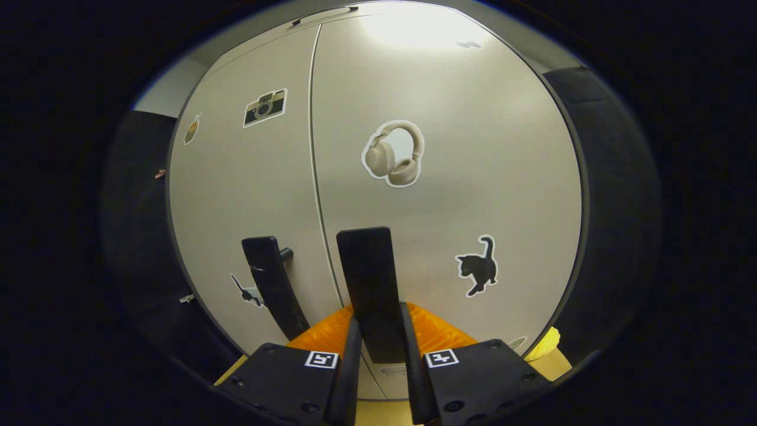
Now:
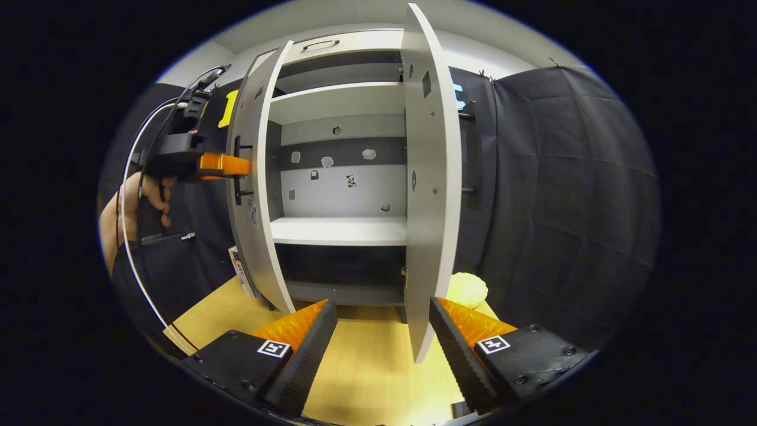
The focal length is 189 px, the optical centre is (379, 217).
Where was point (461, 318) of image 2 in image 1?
on the gripper
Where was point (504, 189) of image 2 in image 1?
hidden
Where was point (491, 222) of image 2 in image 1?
hidden
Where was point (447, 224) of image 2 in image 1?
moved
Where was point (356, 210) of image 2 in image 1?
hidden
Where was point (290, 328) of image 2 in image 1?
on the gripper
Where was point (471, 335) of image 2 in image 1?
on the gripper
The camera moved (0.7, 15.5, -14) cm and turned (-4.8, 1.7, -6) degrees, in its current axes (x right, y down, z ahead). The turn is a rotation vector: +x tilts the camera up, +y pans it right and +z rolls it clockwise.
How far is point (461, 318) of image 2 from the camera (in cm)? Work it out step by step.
Same point in image 1: it moves with the camera, so can't triangulate
Depth ≈ 9.9 cm
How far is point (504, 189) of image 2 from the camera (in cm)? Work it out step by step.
Same point in image 1: hidden, so can't triangulate
Depth ≈ 85.7 cm
